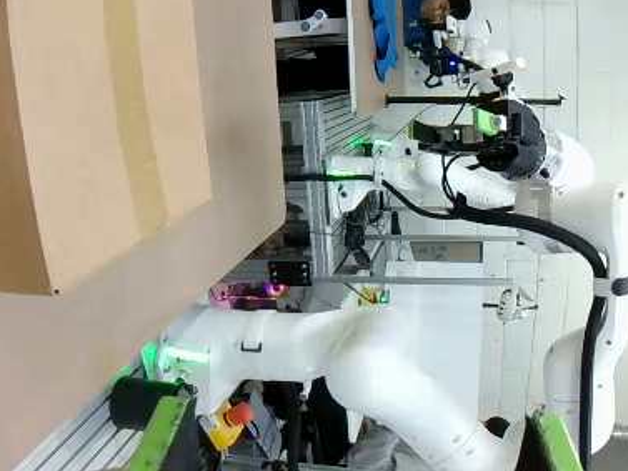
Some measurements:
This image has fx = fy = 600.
How much extra depth does the spot at [565, 97] have over the spot at [254, 265]? Tell me briefly.

My estimate is 1.10 m.

How much extra depth does the spot at [247, 80] have over the spot at [202, 197]? Tell me briefly.

My estimate is 0.36 m.

How much extra depth does the spot at [603, 152] have over the spot at [302, 207]? Tell me briefly.

My estimate is 1.25 m.

Under 7 m from the camera, the spot at [620, 19]?

Yes.

How far would I have to move to get from the spot at [302, 207] to the spot at [247, 80] in a straight line? Tell me briefly.

I get 1.05 m.

